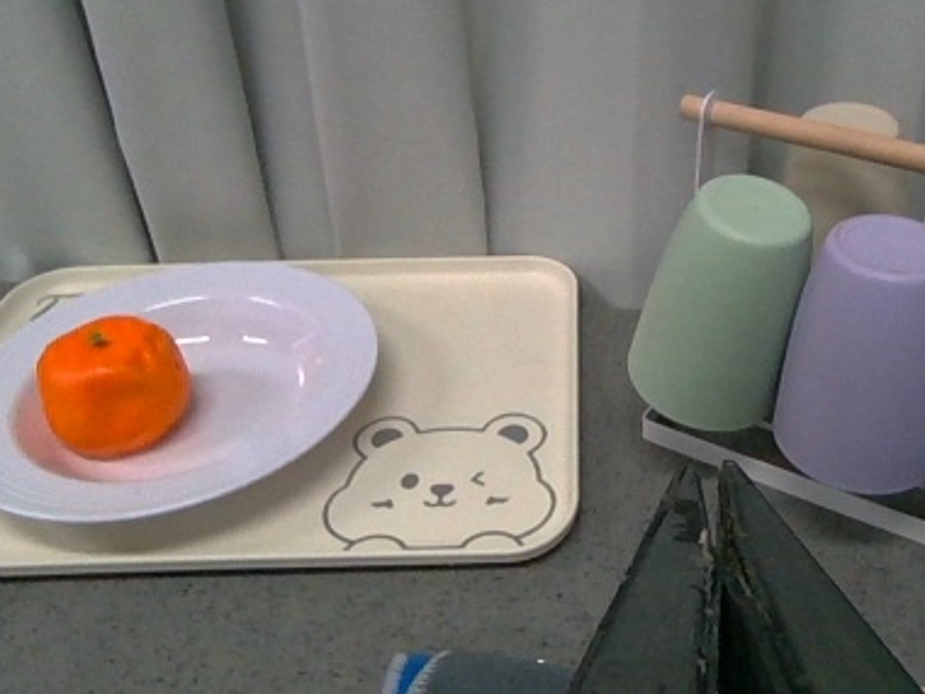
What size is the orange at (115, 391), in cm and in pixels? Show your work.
Real size ≈ 7.1 cm
Edge pixels: (88, 325), (140, 448)
Size in pixels = √((140 − 88)² + (448 − 325)²) = 134 px
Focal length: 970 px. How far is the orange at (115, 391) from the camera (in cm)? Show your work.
Depth = focal length × real size ÷ size in pixels = 970 × 7.1 ÷ 134 = 51.4 cm
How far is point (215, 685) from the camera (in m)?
0.41
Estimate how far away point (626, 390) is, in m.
0.58
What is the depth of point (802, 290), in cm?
43.1
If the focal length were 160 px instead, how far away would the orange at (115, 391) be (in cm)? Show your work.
Depth = focal length × real size ÷ size in pixels = 160 × 7.1 ÷ 134 = 8.5 cm
